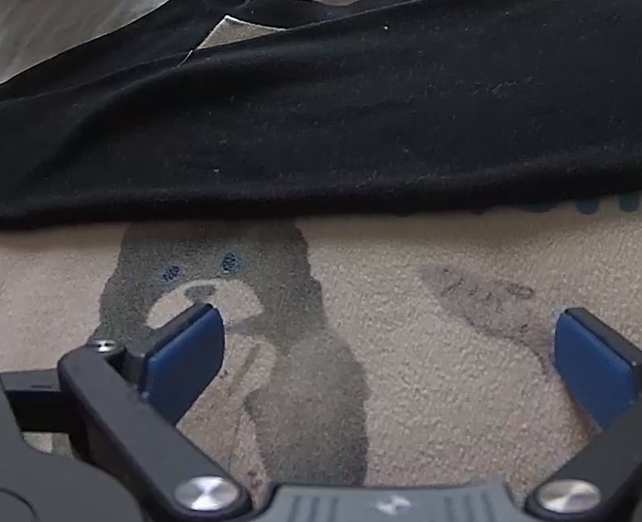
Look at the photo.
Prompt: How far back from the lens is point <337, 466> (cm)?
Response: About 15.2 centimetres

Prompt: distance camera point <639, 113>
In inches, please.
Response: About 7.3 inches

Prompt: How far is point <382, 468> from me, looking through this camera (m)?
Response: About 0.149 metres

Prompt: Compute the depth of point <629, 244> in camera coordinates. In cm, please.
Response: About 16.4 centimetres

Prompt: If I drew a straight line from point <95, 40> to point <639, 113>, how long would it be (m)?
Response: About 0.286 metres

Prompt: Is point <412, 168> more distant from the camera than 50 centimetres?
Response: No

